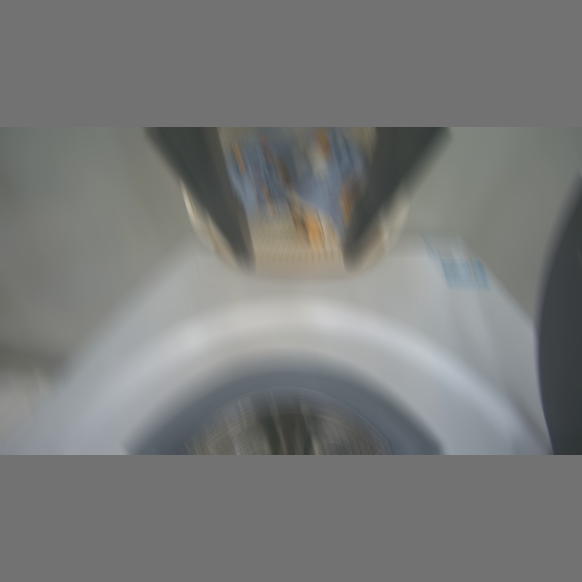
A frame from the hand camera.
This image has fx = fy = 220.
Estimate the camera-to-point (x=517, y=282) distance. 0.487 m
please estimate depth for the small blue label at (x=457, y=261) 0.385 m
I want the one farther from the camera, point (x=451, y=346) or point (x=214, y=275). Point (x=214, y=275)
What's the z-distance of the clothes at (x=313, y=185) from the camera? 0.336 m
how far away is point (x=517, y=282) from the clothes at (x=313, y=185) 0.512 m
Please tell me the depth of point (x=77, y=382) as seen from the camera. 0.256 m
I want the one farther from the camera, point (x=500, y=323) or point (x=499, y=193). Point (x=499, y=193)
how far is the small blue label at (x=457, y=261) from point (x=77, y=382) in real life 0.576 m
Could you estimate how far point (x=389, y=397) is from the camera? 0.234 m
